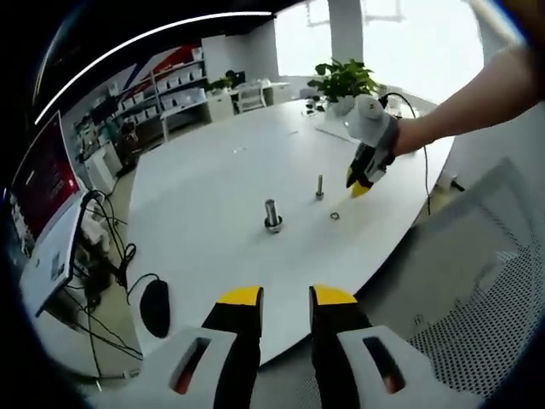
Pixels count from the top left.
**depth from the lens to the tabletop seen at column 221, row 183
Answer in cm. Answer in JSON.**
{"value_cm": 50.2}

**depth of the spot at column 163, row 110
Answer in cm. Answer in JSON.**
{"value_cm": 364.5}

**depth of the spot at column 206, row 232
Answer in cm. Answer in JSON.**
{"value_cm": 37.2}

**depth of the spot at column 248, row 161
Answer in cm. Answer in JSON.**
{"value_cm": 58.1}

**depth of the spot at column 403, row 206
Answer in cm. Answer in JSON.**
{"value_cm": 37.8}

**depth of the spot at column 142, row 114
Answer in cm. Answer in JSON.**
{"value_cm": 331.1}

